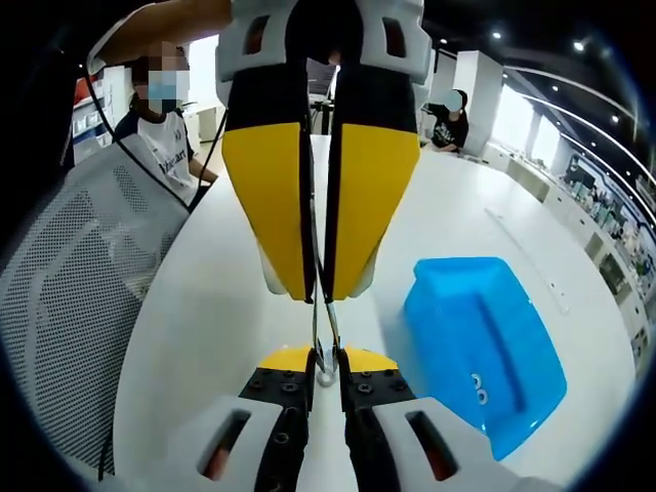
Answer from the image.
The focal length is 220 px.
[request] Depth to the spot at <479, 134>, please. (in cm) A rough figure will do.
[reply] 166
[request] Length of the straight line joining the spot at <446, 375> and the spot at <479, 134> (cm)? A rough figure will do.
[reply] 254
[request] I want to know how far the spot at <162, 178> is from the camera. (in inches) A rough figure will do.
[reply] 9
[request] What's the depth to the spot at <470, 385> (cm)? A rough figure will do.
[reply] 9
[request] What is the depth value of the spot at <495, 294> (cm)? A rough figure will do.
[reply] 18
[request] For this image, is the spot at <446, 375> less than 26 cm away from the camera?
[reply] yes
